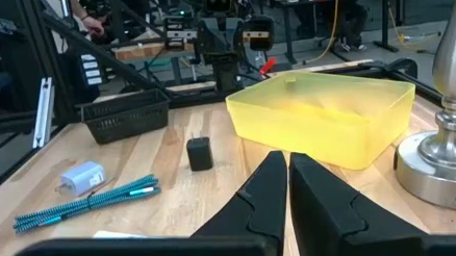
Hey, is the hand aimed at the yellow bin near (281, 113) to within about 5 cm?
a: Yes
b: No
b: No
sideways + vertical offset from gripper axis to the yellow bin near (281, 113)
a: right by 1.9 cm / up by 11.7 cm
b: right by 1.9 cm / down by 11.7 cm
b: right by 1.9 cm / down by 11.7 cm
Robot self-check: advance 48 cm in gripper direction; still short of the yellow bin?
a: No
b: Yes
a: No
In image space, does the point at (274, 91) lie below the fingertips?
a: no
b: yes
a: no
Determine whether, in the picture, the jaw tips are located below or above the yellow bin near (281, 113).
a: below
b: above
a: below
